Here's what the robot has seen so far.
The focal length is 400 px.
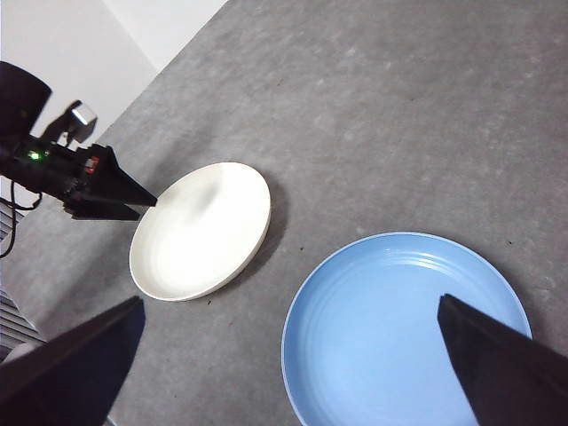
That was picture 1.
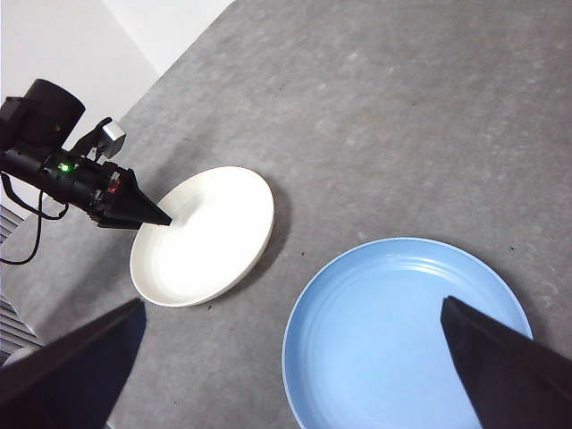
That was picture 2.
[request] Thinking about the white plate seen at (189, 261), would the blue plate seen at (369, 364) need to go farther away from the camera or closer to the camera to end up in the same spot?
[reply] farther
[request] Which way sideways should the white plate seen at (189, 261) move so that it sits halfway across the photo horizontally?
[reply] right
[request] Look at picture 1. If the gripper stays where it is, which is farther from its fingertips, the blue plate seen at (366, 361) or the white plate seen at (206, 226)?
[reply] white plate
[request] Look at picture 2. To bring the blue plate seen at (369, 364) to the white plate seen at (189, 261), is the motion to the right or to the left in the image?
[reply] left
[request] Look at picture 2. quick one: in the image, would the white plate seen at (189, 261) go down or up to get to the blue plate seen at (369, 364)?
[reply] down
